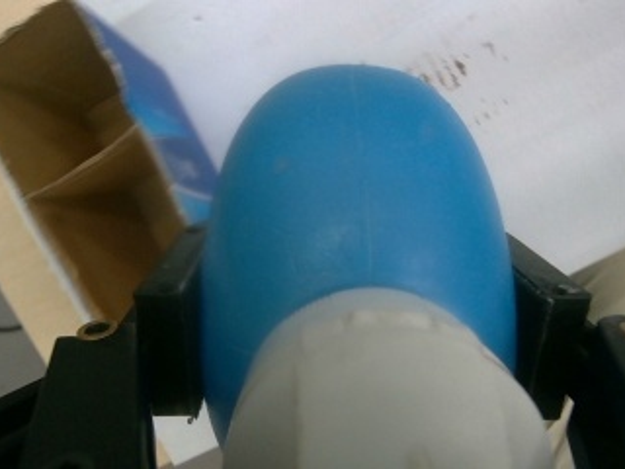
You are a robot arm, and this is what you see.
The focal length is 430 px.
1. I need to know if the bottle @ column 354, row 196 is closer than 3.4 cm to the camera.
No
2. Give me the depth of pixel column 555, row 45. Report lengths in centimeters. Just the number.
41.5
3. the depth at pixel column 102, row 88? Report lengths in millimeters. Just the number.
410
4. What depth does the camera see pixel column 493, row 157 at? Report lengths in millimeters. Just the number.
430
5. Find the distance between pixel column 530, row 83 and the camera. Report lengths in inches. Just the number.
16.5
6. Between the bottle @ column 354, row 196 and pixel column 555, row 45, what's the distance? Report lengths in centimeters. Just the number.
44.8
